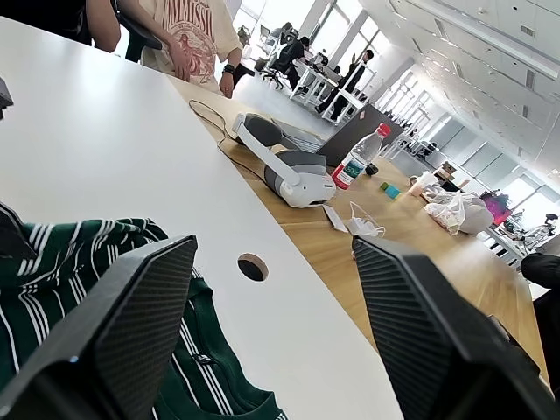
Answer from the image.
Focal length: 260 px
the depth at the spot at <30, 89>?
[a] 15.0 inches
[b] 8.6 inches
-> [a]
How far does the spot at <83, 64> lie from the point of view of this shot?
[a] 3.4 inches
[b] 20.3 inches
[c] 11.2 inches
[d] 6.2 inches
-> [b]
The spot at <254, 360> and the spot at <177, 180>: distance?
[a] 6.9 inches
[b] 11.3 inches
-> [b]
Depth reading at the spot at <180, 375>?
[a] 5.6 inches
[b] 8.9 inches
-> [b]
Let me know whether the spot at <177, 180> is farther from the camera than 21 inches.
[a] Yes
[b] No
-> [b]
